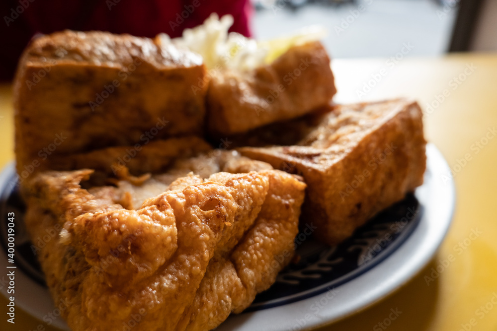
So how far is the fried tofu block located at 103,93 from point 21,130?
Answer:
Approximately 2.6cm.
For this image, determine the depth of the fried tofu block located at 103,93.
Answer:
That's 16.2cm.
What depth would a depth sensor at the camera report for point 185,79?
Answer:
The camera is 16.7cm from point 185,79.
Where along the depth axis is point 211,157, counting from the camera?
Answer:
About 16.7cm.
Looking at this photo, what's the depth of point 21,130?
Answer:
The camera is 15.9cm from point 21,130.
